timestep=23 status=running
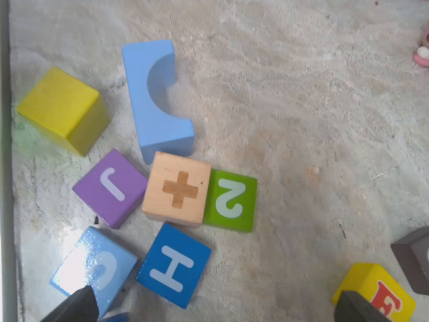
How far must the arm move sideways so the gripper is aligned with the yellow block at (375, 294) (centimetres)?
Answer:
8.5 right
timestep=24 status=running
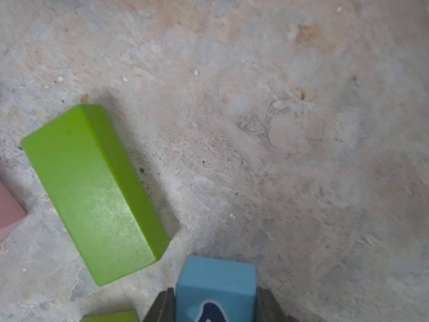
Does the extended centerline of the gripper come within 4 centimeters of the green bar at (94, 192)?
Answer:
no
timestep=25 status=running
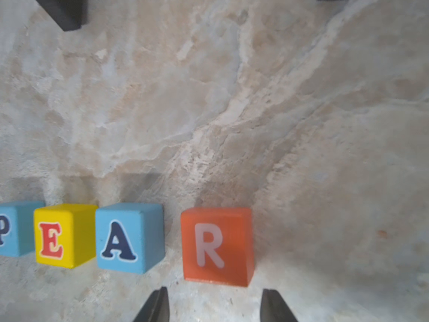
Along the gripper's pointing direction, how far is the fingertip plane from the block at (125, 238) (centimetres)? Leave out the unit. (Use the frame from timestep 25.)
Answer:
3.2
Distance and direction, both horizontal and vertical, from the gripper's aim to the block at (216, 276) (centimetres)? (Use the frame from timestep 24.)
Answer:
0.0 left / 1.2 up
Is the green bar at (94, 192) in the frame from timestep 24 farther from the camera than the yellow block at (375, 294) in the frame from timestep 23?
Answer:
no
